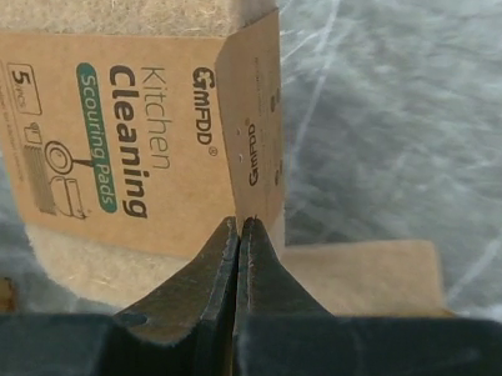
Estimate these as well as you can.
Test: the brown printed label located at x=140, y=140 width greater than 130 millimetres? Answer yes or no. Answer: no
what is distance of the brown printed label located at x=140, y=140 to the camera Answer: approx. 6.0 inches
